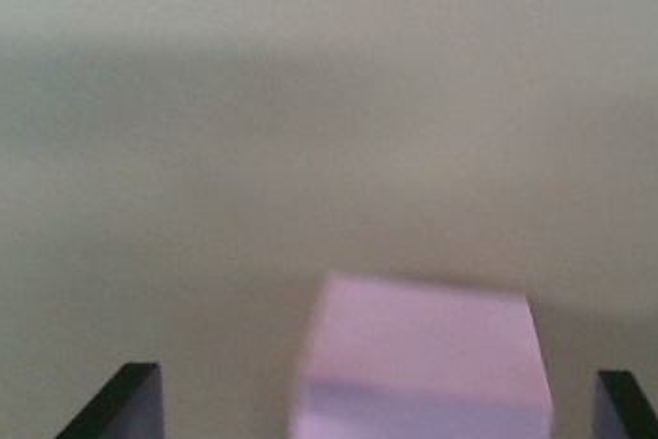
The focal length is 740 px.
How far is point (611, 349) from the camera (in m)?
0.236
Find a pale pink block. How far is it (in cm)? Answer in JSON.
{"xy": [422, 413], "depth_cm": 17.1}
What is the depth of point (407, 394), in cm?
17.1
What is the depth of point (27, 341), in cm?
24.2
